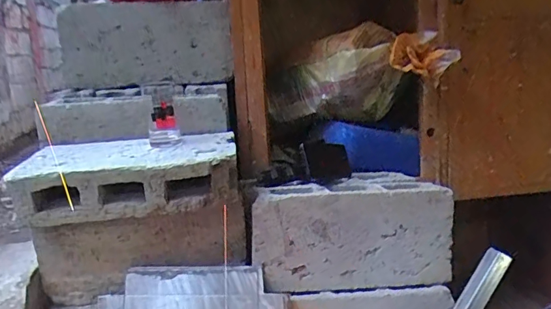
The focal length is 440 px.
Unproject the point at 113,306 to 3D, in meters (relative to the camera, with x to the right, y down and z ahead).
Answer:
(-0.308, 0.288, 0.845)

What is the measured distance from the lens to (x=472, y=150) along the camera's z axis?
1.12 metres

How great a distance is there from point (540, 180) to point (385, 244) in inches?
22.46

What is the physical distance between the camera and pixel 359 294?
2.863ft

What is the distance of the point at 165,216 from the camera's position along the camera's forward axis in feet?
2.61

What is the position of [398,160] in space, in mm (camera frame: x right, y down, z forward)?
(327, 16, 1181)

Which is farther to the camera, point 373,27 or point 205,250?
point 373,27

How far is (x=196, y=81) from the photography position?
1.09m

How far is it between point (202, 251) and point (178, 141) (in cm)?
22.2

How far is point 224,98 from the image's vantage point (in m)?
1.01

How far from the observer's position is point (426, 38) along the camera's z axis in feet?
3.43

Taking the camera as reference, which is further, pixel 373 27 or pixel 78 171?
pixel 373 27

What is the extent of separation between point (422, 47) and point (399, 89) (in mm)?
124

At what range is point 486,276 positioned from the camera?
77.2 cm

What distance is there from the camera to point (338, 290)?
0.88 m

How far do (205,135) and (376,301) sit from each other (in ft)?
1.58

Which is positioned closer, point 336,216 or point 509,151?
point 336,216

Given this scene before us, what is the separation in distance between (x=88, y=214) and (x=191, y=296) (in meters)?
0.24

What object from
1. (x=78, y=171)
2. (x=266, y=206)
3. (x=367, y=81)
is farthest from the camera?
(x=367, y=81)

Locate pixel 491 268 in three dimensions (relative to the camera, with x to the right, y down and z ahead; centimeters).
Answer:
(37.6, 19.8, 77.3)

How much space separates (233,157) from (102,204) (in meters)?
0.24

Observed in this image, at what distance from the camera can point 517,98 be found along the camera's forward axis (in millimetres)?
1123

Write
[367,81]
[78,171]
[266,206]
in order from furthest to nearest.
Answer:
1. [367,81]
2. [266,206]
3. [78,171]
